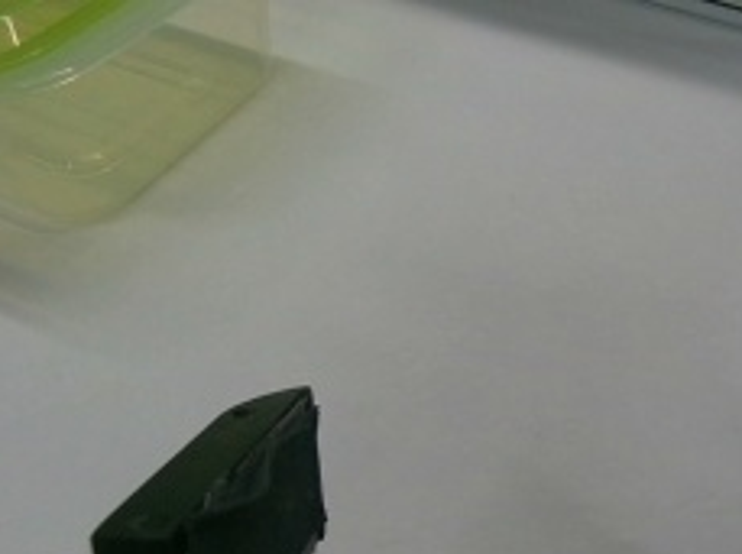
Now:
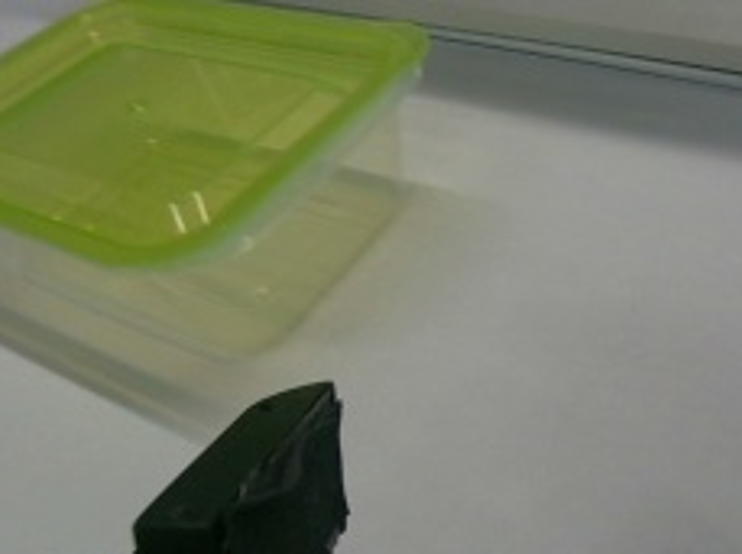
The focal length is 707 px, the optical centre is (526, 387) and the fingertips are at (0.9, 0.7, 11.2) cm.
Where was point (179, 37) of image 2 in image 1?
out of view
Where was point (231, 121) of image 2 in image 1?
out of view
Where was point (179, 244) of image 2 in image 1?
out of view
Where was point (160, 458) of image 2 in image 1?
out of view
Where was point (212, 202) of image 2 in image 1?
[25, 26]
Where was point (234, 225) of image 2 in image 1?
[52, 50]
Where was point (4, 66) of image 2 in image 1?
out of view
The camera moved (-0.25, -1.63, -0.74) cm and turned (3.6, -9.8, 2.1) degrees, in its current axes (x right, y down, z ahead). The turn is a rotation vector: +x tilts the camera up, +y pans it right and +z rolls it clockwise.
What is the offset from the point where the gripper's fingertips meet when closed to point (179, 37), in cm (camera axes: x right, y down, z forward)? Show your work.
Same point in image 1: out of view, so can't triangulate
Estimated depth: about 24.4 cm
Right of the camera: about -12.1 cm
Down from the camera: about -12.2 cm
Offset = (right, down, depth) - fingertips = (-12.1, -12.2, 24.4) - (0.9, 0.7, 11.2) = (-13.0, -12.9, 13.2) cm
Is that point where the fingertips would close? no
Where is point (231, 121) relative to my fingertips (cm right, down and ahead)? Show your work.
Same point in image 1: out of view, so can't triangulate
Estimated depth: about 22.9 cm
Right of the camera = (x - centre x) * depth / focal length = (231 - 526) * 22.9 / 707 = -9.6 cm
Down from the camera = (y - centre y) * depth / focal length = (121 - 387) * 22.9 / 707 = -8.6 cm
Offset = (right, down, depth) - fingertips = (-9.6, -8.6, 22.9) - (0.9, 0.7, 11.2) = (-10.5, -9.3, 11.7) cm
Is that point where the fingertips would close? no
